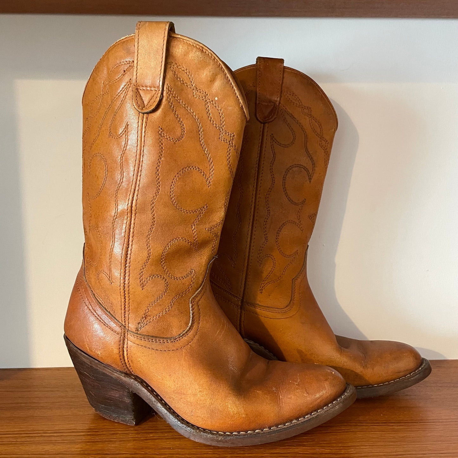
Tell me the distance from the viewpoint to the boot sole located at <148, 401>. ~62.4 cm
